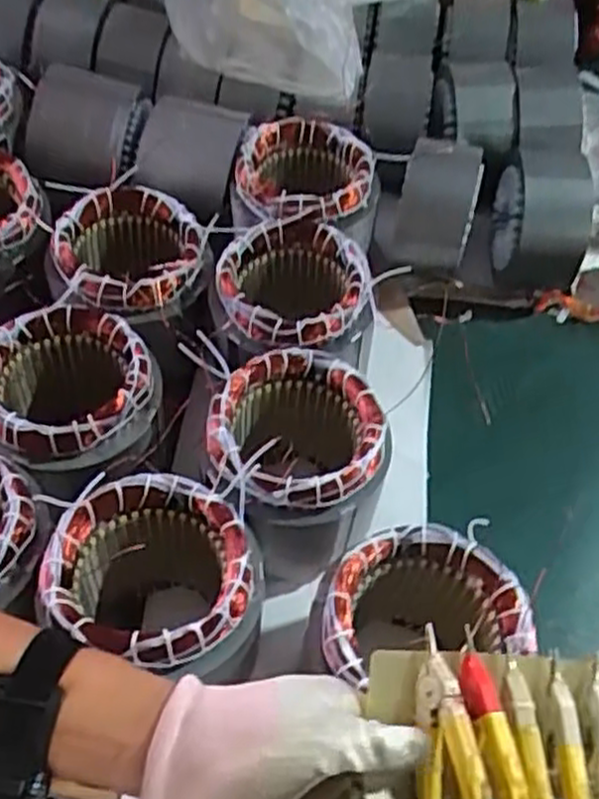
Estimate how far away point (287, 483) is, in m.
0.579
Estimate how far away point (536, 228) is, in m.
0.815
